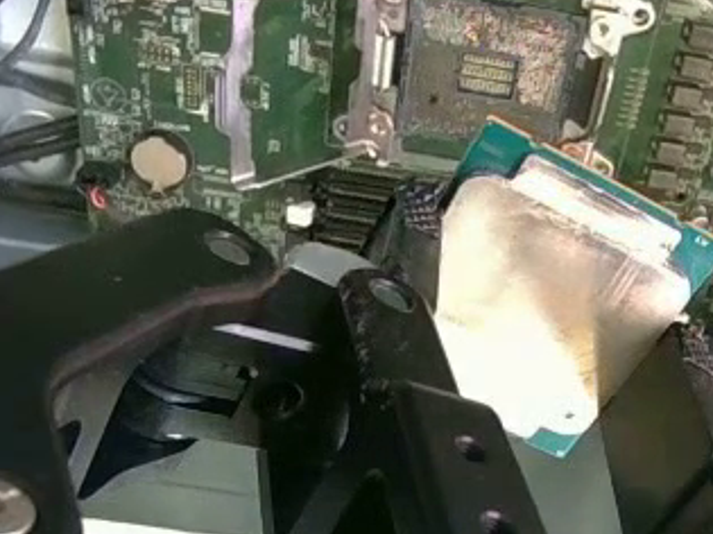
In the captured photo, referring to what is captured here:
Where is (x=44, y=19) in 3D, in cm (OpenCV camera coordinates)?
(-10.9, -8.6, 34.3)

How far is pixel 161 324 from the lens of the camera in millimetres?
92

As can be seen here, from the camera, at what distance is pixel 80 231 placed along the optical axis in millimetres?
376

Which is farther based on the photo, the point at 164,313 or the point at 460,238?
the point at 460,238

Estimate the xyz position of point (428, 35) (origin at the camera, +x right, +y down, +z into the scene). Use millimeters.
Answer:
(25, -77, 307)

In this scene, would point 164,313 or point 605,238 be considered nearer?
point 164,313

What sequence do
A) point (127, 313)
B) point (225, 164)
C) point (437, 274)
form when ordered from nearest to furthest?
1. point (127, 313)
2. point (437, 274)
3. point (225, 164)

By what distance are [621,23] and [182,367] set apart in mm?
238

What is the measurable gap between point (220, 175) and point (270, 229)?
1.08 inches

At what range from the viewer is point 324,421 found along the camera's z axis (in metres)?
0.109

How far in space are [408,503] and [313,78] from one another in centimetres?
26.1

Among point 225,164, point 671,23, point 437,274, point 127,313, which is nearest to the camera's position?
point 127,313

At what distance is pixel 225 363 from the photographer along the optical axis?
0.349 ft

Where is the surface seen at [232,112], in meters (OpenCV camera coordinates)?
(-0.037, -0.046, 0.286)

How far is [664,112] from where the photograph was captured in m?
0.309

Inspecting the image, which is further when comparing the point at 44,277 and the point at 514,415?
the point at 514,415

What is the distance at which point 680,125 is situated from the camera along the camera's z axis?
0.307 meters

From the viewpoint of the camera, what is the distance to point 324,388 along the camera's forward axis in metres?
0.110

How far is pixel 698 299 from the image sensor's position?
1.129 ft

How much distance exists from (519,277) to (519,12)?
0.185 meters

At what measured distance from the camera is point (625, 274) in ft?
0.451

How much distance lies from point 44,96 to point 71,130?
15 mm

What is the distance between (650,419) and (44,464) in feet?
0.307
